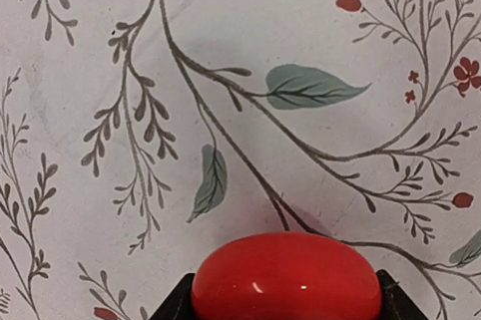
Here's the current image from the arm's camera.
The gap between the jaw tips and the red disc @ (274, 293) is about 2.7 centimeters.
